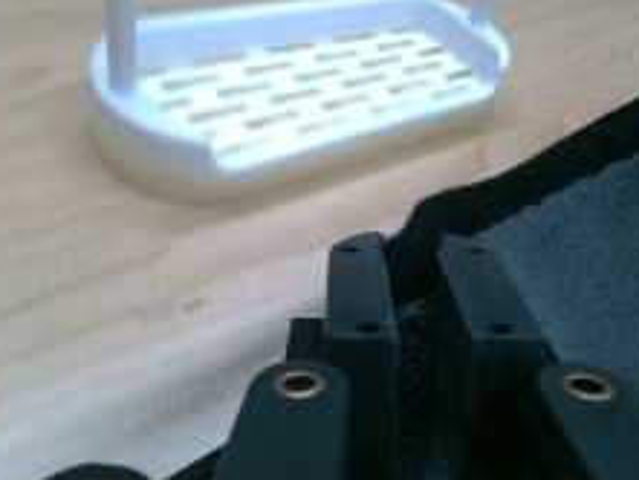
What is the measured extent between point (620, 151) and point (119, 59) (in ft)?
0.43

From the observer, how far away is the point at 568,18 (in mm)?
351

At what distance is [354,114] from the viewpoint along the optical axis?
22.1 cm

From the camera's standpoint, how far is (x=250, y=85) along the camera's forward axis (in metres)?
0.22

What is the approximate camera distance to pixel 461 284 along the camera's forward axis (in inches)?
3.47

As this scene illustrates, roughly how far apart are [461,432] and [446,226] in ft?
0.16

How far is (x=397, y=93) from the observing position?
0.774 feet

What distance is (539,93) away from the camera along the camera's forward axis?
28.3 cm

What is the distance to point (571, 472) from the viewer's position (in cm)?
5.9

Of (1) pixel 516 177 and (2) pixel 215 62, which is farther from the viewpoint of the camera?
(2) pixel 215 62

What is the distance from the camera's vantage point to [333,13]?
24.9 centimetres

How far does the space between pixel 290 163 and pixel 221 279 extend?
0.05m

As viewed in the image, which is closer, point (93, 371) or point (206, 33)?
point (93, 371)

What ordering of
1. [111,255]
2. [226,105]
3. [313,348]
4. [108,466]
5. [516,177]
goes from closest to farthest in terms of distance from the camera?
[108,466] → [313,348] → [516,177] → [111,255] → [226,105]

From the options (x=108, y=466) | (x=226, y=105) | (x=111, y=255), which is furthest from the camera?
(x=226, y=105)

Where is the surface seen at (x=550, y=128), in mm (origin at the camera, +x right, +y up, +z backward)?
(99, 47, -264)

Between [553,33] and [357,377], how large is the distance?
309mm

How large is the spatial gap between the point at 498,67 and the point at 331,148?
0.289ft

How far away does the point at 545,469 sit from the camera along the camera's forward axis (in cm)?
6.9

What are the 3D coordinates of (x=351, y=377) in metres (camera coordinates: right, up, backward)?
(0.004, -0.017, -0.078)

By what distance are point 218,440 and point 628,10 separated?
0.37 m

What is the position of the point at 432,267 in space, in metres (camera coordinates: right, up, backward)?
(0.019, -0.005, -0.105)

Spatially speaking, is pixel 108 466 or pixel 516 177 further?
pixel 516 177
